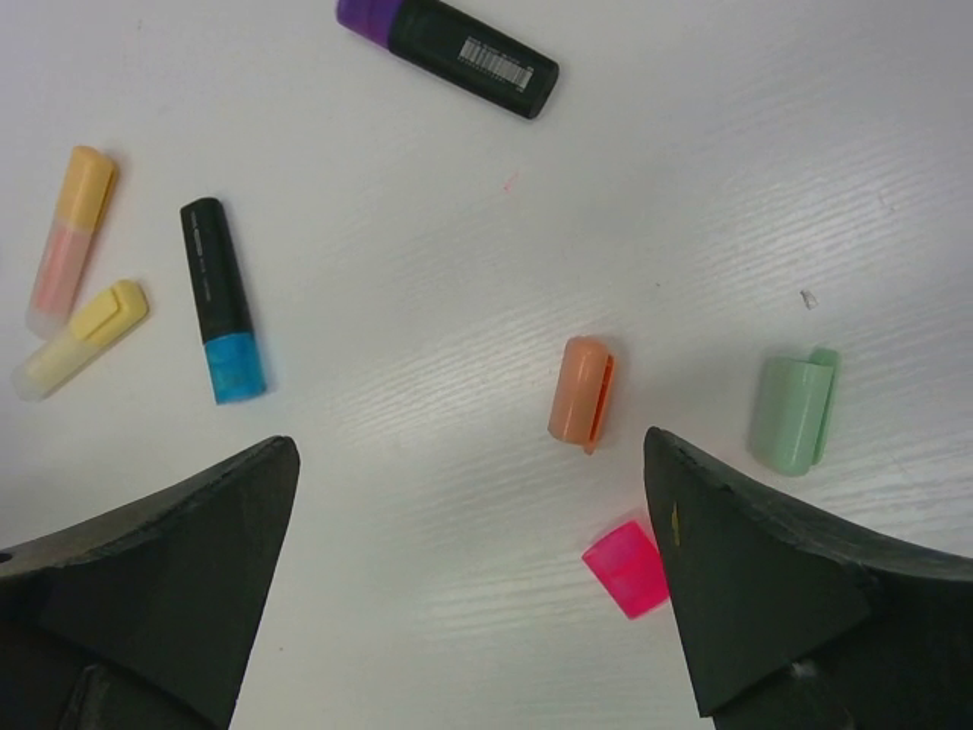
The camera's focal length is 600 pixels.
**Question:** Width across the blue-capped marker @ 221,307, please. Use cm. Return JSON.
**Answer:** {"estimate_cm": 2.4}

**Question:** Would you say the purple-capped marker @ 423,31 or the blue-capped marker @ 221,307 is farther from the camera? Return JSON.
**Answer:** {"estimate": "blue-capped marker"}

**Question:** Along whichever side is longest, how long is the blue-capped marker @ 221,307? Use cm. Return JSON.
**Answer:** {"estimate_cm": 10.4}

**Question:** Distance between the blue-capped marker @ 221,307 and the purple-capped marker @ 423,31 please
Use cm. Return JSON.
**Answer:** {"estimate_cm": 16.1}

